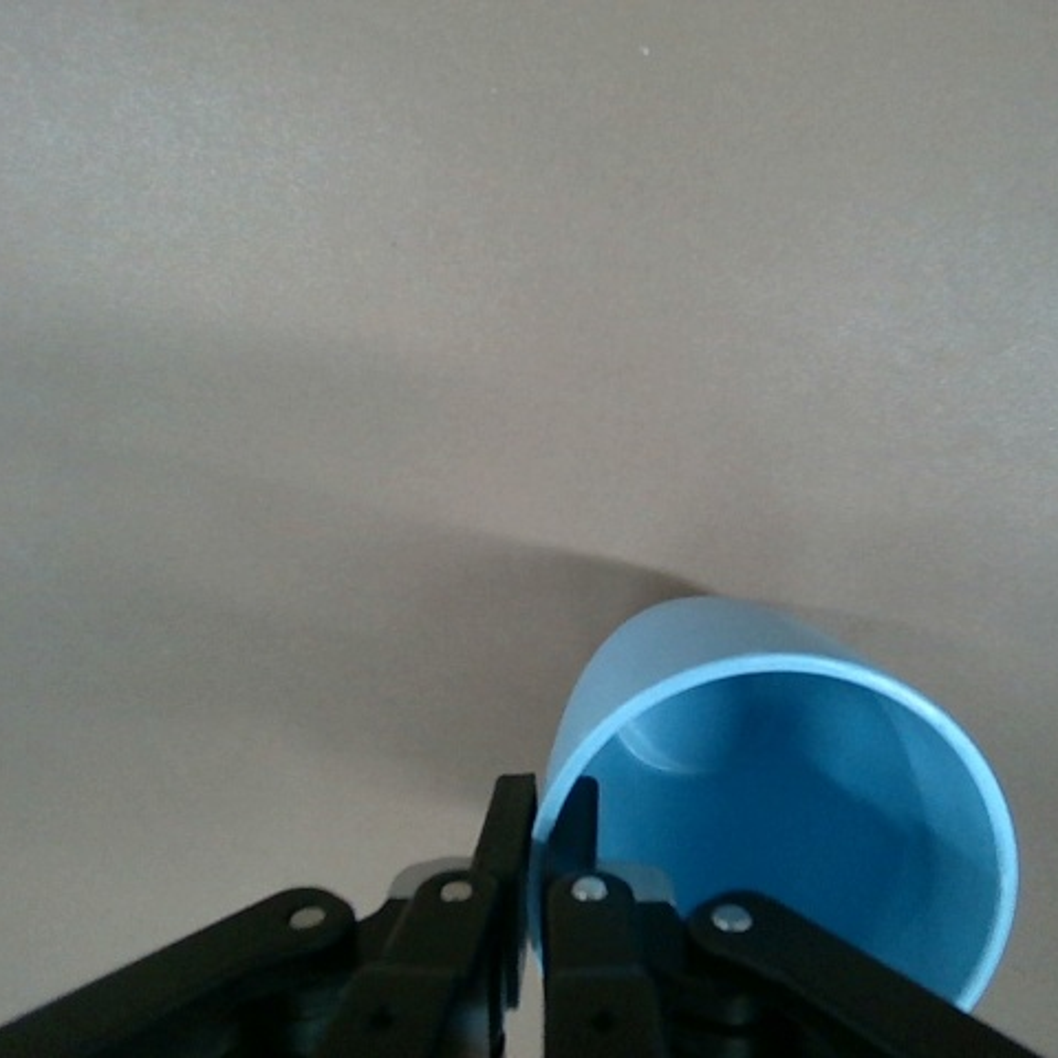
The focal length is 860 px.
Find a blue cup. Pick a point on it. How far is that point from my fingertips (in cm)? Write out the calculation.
Where the fingertips would meet: pixel (544, 861), depth: about 16.4 cm
Blue cup: pixel (812, 816), depth: about 19.4 cm
Forward = object depth - fingertip depth = 19.4 - 16.4 = 3.0 cm
Right of the fingertips: about 5.9 cm
Down from the fingertips: about 0.1 cm
Straight-line distance = sqrt(forward^2 + right^2 + down^2) = sqrt(3.0^2 + 5.9^2 + 0.1^2) = 6.6 cm
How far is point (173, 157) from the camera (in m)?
0.210
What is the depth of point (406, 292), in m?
0.214
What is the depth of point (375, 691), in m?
0.235
